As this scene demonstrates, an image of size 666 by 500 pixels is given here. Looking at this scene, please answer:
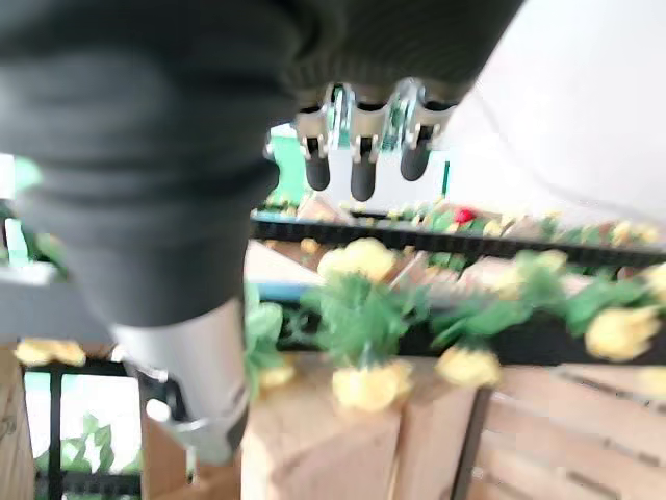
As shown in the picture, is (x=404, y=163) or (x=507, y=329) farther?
(x=404, y=163)

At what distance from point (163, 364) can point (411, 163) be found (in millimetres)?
157

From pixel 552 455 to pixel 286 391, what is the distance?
15.1 cm

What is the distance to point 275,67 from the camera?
0.168ft

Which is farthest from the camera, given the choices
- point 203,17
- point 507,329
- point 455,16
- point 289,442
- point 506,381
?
point 506,381

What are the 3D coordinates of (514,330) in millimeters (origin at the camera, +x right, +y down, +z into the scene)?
(89, 30, 149)

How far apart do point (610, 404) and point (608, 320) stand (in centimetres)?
4.9

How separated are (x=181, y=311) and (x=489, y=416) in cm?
18.5

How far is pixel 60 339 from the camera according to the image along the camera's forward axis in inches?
5.55

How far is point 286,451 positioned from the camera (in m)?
0.124

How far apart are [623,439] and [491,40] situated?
0.658 ft

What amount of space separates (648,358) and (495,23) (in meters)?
0.167

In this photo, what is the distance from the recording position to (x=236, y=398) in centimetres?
8.2

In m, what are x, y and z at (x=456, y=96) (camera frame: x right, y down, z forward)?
(0.041, -0.050, 0.099)

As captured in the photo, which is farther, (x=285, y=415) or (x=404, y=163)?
(x=404, y=163)

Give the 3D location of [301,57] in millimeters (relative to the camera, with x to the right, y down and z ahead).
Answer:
(-3, -36, 58)

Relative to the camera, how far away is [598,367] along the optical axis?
0.504 feet

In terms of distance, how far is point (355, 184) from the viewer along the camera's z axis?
0.199 meters

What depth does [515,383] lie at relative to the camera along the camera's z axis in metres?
0.174

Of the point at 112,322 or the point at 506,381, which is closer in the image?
the point at 112,322

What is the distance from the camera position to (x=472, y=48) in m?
0.071

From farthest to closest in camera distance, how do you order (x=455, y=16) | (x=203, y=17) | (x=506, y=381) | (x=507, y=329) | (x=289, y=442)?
(x=506, y=381) → (x=507, y=329) → (x=289, y=442) → (x=455, y=16) → (x=203, y=17)

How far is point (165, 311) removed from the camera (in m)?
0.063
